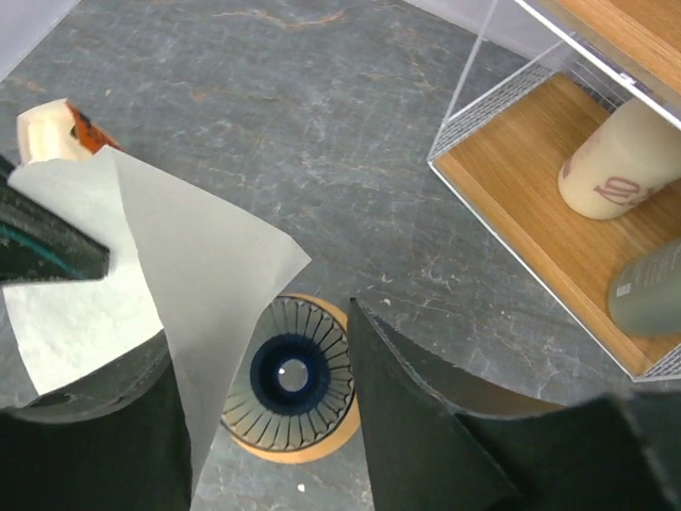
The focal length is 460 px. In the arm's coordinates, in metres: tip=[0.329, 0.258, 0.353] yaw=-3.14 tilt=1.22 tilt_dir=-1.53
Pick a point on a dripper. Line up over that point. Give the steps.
Dripper: at (292, 375)
Spot straight below the gripper: (312, 370)
Error right in the picture ≈ -0.016 m
Error up in the picture ≈ -0.002 m
Picture right, in the arm's axes = (cos(yaw), sin(yaw)) = (cos(-3.14), sin(-3.14)) = (-1.000, -0.002)
Picture up, in the arm's axes = (-sin(yaw), cos(yaw)) = (0.002, -1.000)
Move = error right × picture right + error up × picture up = -0.016 × (-1.000, -0.002) + (-0.002) × (0.002, -1.000) = (0.016, 0.002) m
Goal = tip + move = (0.329, 0.258) + (0.016, 0.002) = (0.345, 0.260) m
Distance to move = √(0.016² + 0.002²) = 0.016 m
Lined up already (within 0.02 m)? 0.016 < 0.02, so yes
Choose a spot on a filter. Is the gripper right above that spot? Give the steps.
Filter: at (199, 277)
Spot straight below the gripper: (312, 370)
Error right in the picture ≈ -0.019 m
Error up in the picture ≈ 0.003 m
Picture right, in the arm's axes = (cos(yaw), sin(yaw)) = (cos(-3.14), sin(-3.14)) = (-1.000, -0.002)
Picture up, in the arm's axes = (-sin(yaw), cos(yaw)) = (0.002, -1.000)
Move = error right × picture right + error up × picture up = -0.019 × (-1.000, -0.002) + 0.003 × (0.002, -1.000) = (0.019, -0.003) m
Goal = tip + move = (0.329, 0.258) + (0.019, -0.003) = (0.348, 0.255) m
Distance to move = √(0.019² + (-0.003)²) = 0.019 m
Lined up (within 0.02 m)? 0.019 < 0.02, so yes
